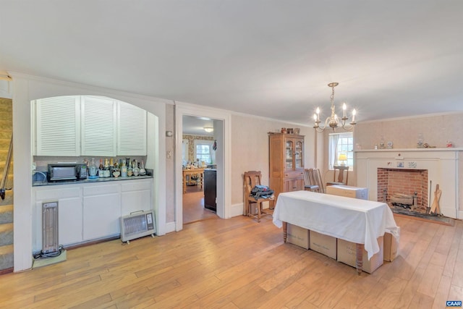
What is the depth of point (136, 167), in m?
3.743
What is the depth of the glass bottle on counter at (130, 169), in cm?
373.4
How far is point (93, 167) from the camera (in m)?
3.449
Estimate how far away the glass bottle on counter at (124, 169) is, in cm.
368.8
